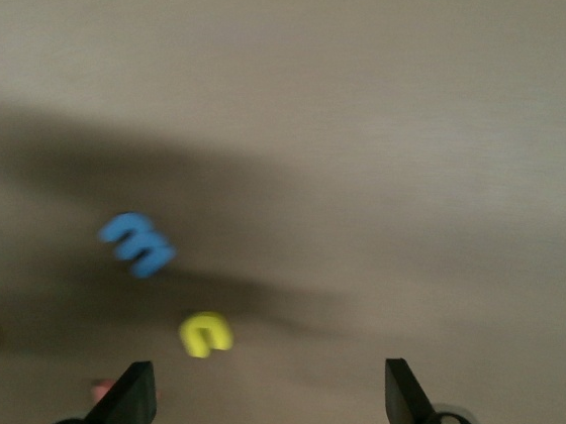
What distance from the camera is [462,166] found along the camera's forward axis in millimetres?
221

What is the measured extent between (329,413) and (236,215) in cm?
13.8

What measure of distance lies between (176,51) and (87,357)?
19.2cm

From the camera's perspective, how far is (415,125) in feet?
0.72

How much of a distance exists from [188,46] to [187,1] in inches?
0.93

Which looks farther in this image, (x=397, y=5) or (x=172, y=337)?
(x=172, y=337)

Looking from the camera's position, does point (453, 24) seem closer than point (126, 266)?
Yes

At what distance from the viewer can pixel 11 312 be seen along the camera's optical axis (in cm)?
24.2

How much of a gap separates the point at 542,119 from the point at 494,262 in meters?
0.09

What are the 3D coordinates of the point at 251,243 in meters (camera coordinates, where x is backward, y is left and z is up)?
(-0.231, 0.019, -0.019)

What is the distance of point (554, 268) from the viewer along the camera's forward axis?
22.5 cm

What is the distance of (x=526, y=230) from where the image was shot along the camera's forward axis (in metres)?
0.22

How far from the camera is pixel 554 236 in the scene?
0.22m

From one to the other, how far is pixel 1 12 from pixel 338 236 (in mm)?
222

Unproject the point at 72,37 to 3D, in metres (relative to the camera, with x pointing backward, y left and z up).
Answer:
(-0.220, 0.116, 0.096)

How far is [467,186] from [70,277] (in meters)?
0.24

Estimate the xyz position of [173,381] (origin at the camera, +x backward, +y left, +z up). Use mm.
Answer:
(-243, 69, -106)

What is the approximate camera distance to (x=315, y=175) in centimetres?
22.5

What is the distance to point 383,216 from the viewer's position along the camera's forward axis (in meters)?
0.23

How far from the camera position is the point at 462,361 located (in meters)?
0.23
